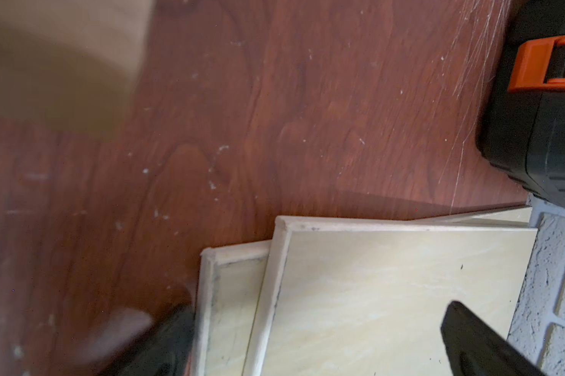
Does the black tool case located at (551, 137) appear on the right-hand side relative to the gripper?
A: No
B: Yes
B: Yes
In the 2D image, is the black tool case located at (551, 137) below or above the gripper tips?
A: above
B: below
A: above
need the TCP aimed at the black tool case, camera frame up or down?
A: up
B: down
A: up
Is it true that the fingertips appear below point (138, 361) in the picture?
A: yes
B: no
B: no
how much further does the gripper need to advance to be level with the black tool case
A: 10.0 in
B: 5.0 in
B: 5.0 in
